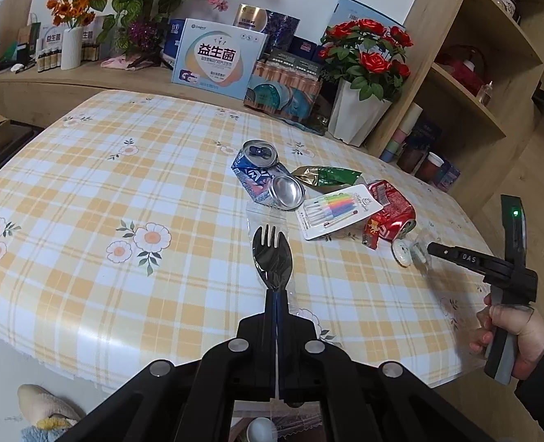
Operator: From the camera's point of view, is pixel column 206, row 196 or the wrapped spork at column 272, row 252 farther away?
Robot: pixel column 206, row 196
Operator: Check if pixel column 281, row 162 is closer to camera than pixel column 232, row 90. Answer yes or no.
Robot: yes
Operator: How far away does pixel column 169, row 161 sit from the point where this was shot in cm?
Robot: 33.7
Operator: what depth is pixel column 406, row 317 at
[cm]
Robot: 27.1
Operator: How far away does pixel column 344, row 24 sit from the point where this was shot in cm?
Robot: 55.9
Operator: What's the camera's distance to pixel column 400, row 172 in cm?
Robot: 68.2
Operator: Tell me how far it is between the wrapped spork at column 272, row 252 and pixel column 232, row 90. [cm]
Robot: 73.8
